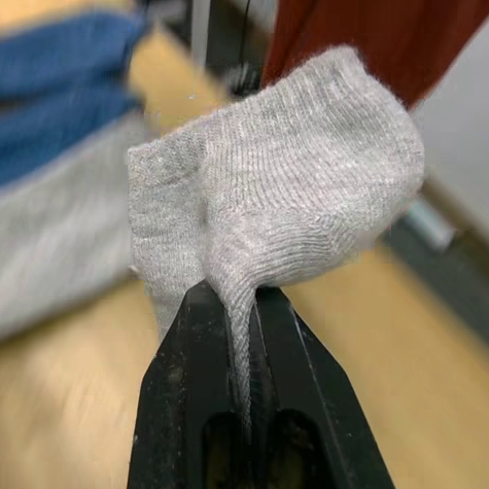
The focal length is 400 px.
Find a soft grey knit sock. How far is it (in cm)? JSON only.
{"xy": [286, 180], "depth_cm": 9.0}
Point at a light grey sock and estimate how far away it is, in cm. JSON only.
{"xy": [36, 247], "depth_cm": 22.6}
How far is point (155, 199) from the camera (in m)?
0.118
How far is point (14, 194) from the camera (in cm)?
23.2
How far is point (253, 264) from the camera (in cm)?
7.8
